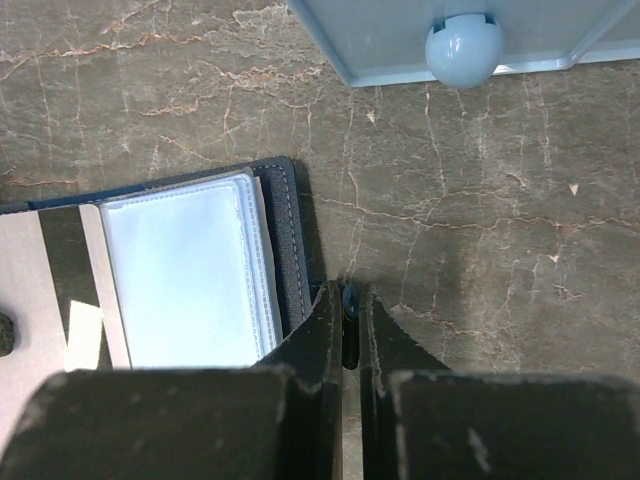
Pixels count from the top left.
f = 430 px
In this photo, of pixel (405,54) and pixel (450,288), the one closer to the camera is pixel (405,54).
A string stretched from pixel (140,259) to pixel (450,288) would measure 0.109 m.
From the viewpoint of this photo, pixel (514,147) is 0.139 m away.
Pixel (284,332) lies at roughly 0.154 m from the camera.
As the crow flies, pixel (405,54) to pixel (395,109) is 0.024 m.
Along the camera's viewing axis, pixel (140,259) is 0.157 m out.
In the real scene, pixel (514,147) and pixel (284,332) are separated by 0.101 m, point to point.
